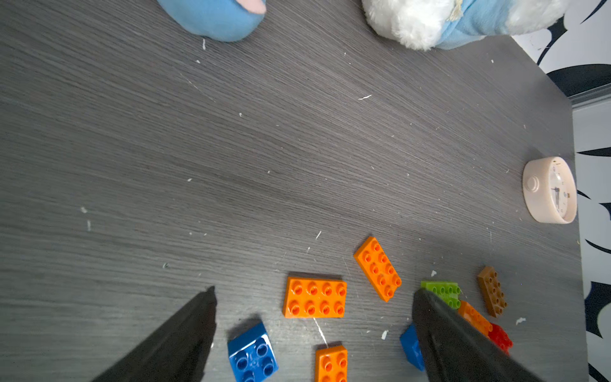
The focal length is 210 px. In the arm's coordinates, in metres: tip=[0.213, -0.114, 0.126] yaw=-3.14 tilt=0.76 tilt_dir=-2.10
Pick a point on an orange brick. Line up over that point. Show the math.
Orange brick: at (314, 298)
Spot straight below the gripper: (256, 263)
Offset right in the image ≈ 0.055 m
Offset up in the image ≈ -0.032 m
Image right, in the arm's axes = (cos(yaw), sin(yaw)) = (cos(-3.14), sin(-3.14)) = (-1.000, -0.002)
Image up, in the arm's axes = (-sin(yaw), cos(yaw)) = (0.002, -1.000)
Move = offset right × image right + offset up × image up = 0.055 × (-1.000, -0.002) + (-0.032) × (0.002, -1.000) = (-0.055, 0.032) m
New position = tip + move = (0.213, -0.114) + (-0.055, 0.032) = (0.158, -0.082) m
Distance to move = √((-0.055)² + 0.032²) = 0.064 m
Lined up already (within 0.02 m)? 0.064 ≥ 0.02, so no
